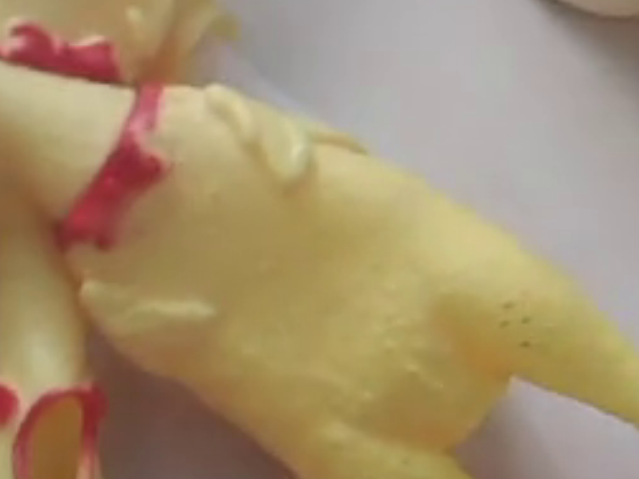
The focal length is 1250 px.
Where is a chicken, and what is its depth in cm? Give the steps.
Location: (263, 263)
Edge pixels: (134, 360), (298, 121)
Size in pixels = sqrt((298 - 134)**2 + (360 - 121)**2) = 290 px
True size ~ 7.6 cm
Distance = focal length * true size / size in pixels = 1250 * 7.6 / 290 = 32.8 cm
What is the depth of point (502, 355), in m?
0.336
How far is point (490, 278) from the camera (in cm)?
33.0
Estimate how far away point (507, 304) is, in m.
0.330
